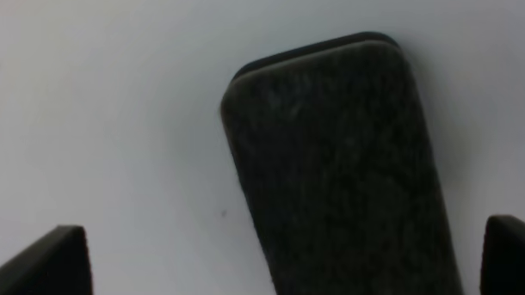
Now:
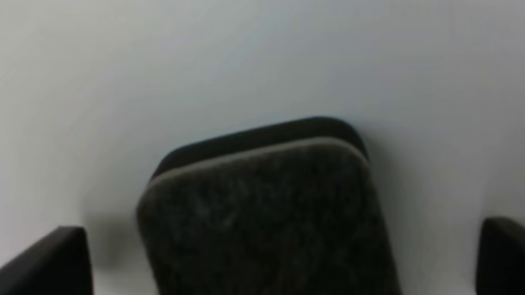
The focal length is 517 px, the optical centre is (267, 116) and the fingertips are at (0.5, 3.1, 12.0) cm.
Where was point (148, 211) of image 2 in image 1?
[230, 104]
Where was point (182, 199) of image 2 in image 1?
[258, 93]
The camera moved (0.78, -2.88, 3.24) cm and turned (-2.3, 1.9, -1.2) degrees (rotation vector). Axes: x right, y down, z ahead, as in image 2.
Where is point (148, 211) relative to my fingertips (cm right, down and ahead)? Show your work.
In image 1: (230, 104)
Lens distortion: small
With the camera's turn undone = (230, 104) rotated by (2.3, -1.9, 1.2) degrees = (213, 82)
Parallax in y = 82 - 211 = -129 px
Pixels from centre = 82 - 116 = -34 px
Depth = (focal length × move down - pixels from centre × move ahead) / parallax = (517 × (-2.88) - (-34) × 3.24) / (-129) = (-1488.96 - (-110.16)) / (-129) = -1378.8 / (-129) = 10.7 cm
Right of the camera = (x - centre x) × depth / focal length = (148 - 267) × 10.7 / 517 = -2.5 cm
Down from the camera = (y - centre y) × depth / focal length = (211 - 116) × 10.7 / 517 = 2.0 cm
From the fingertips = (right, down, depth) - fingertips = (-2.5, 2.0, 10.7) - (0.5, 3.1, 12.0) = (-3.0, -1.1, -1.3) cm
Would closing now pinch that exact spot? maybe
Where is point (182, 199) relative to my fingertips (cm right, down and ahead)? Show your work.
In image 1: (258, 93)
Lens distortion: small
With the camera's turn undone = (258, 93) rotated by (2.3, -1.9, 1.2) degrees = (241, 72)
Parallax in y = 72 - 199 = -127 px
Pixels from centre = 72 - 116 = -44 px
Depth = (focal length × move down - pixels from centre × move ahead) / parallax = (517 × (-2.88) - (-44) × 3.24) / (-127) = (-1488.96 - (-142.56)) / (-127) = -1346.4 / (-127) = 10.6 cm
Right of the camera = (x - centre x) × depth / focal length = (182 - 267) × 10.6 / 517 = -1.7 cm
Down from the camera = (y - centre y) × depth / focal length = (199 - 116) × 10.6 / 517 = 1.7 cm
From the fingertips = (right, down, depth) - fingertips = (-1.7, 1.7, 10.6) - (0.5, 3.1, 12.0) = (-2.2, -1.4, -1.4) cm
Would closing now pinch that exact spot? no
